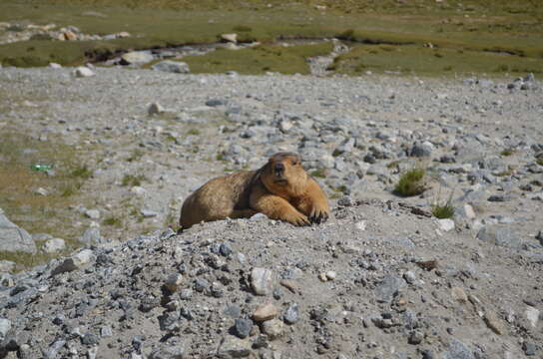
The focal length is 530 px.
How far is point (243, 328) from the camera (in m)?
5.617
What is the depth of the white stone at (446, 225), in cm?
833.6
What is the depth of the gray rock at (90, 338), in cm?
586.7
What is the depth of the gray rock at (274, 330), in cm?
567.2
